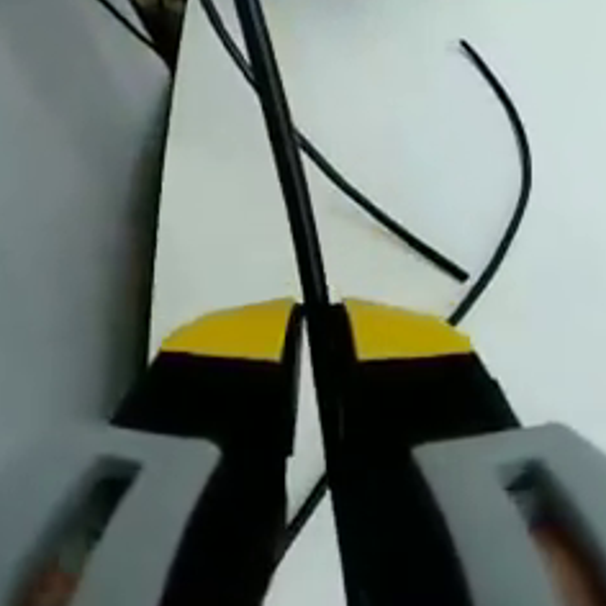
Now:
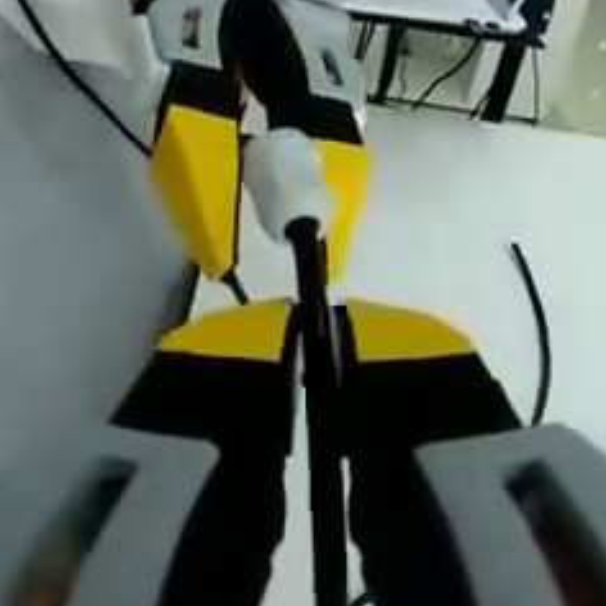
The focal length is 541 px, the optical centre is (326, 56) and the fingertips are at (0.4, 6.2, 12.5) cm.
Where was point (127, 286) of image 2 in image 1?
[96, 130]
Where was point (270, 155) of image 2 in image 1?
out of view
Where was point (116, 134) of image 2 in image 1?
out of view
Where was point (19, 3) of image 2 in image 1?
out of view
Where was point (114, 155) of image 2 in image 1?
[70, 2]
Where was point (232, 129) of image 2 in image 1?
out of view
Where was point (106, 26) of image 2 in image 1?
out of view
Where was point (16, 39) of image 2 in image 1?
out of view
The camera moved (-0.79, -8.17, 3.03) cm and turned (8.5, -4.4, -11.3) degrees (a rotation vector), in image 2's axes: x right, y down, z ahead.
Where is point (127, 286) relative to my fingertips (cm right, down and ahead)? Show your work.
Same point in image 1: (96, 130)
Lens distortion: too large to triangulate
Depth by eye ≈ 31.7 cm
Right of the camera ≈ -13.2 cm
Down from the camera ≈ 15.2 cm
From the fingertips = (right, down, depth) - fingertips = (-13.2, 15.2, 31.7) - (0.4, 6.2, 12.5) = (-13.6, 9.0, 19.2) cm
Between the fingers? no
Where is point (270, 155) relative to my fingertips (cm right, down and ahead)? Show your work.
Same point in image 1: out of view, so can't triangulate
Depth by eye ≈ 14.1 cm
Right of the camera = (x - centre x) · depth / focal length = (270 - 326) · 14.1 / 541 = -1.5 cm
Down from the camera = (y - centre y) · depth / focal length = (155 - 56) · 14.1 / 541 = 2.6 cm
From the fingertips = (right, down, depth) - fingertips = (-1.5, 2.6, 14.1) - (0.4, 6.2, 12.5) = (-1.9, -3.6, 1.6) cm
Between the fingers? no
